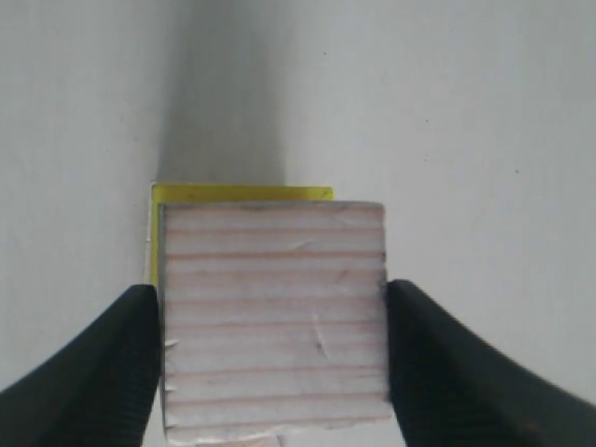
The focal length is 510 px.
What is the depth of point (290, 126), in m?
0.318
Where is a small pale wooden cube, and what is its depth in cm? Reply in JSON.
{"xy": [273, 307], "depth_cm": 10.9}
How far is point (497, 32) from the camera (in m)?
0.355
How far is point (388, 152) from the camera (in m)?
0.328
